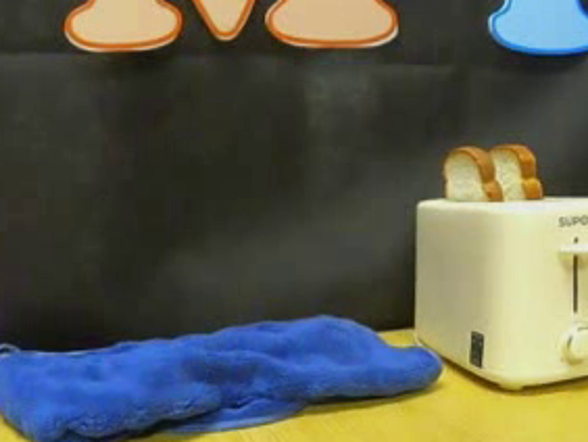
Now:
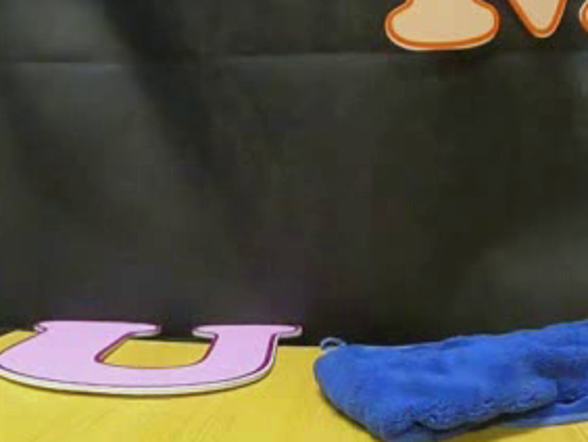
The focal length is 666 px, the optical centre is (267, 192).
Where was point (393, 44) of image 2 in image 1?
[71, 45]
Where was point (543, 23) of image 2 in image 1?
[227, 26]
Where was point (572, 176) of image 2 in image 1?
[250, 178]
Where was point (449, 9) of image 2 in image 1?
[131, 9]
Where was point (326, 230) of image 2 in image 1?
[2, 234]
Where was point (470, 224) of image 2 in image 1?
[146, 226]
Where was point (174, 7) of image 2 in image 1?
out of view
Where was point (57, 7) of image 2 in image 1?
out of view
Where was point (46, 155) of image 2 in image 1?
out of view
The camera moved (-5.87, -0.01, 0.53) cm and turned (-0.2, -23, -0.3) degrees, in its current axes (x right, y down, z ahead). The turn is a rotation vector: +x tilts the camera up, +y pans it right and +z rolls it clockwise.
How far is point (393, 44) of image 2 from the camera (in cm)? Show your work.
In image 1: (71, 45)
Lens distortion: too large to triangulate
Estimated depth: about 64.8 cm
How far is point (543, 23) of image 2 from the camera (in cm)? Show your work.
In image 1: (227, 26)
Lens distortion: too large to triangulate
Estimated depth: about 61.2 cm
